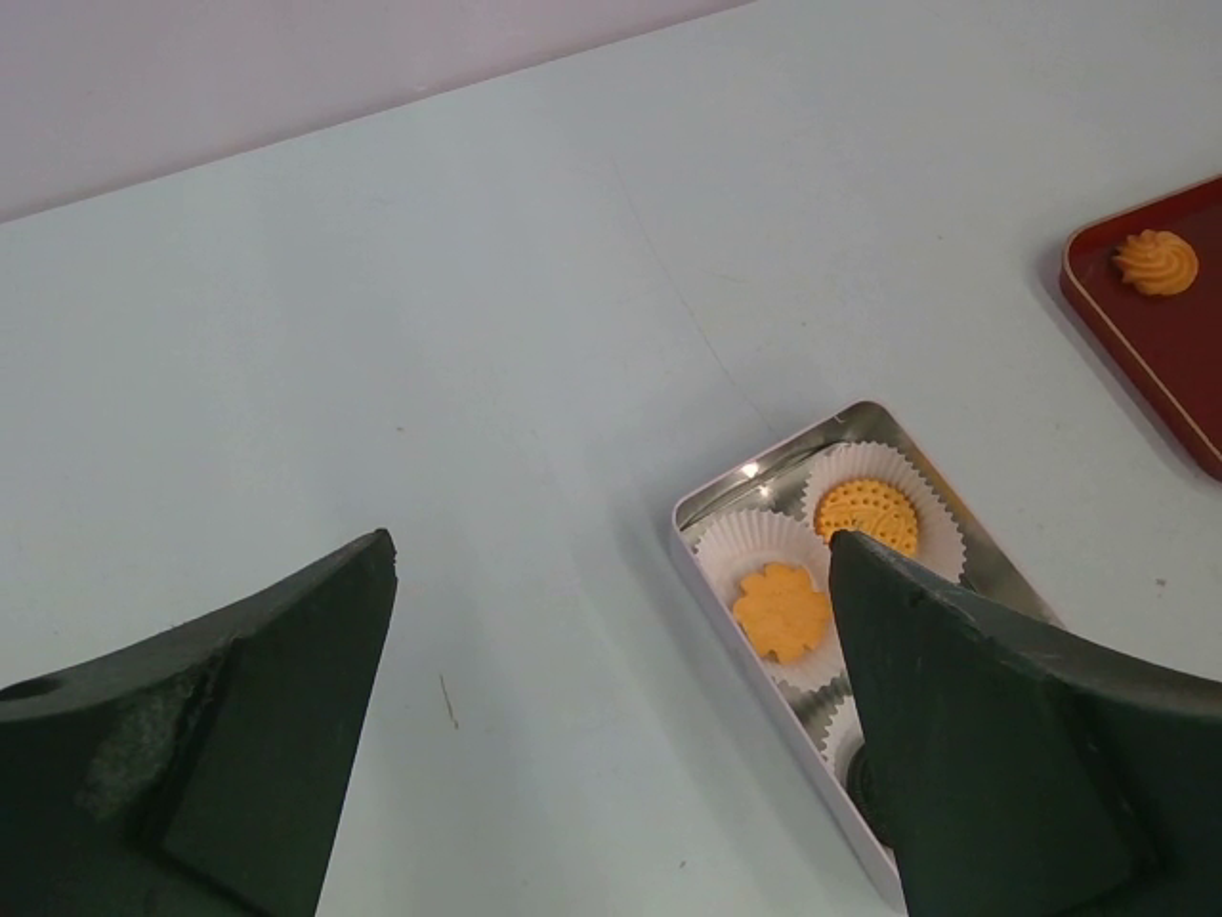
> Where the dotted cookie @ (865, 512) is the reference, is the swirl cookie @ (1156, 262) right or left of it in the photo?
right
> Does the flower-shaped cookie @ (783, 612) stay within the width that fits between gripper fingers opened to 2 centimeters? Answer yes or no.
no
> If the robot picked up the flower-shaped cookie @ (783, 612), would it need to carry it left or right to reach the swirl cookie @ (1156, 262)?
right
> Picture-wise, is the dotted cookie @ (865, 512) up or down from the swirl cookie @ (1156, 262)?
down
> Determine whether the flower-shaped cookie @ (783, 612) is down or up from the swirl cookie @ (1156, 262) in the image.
down
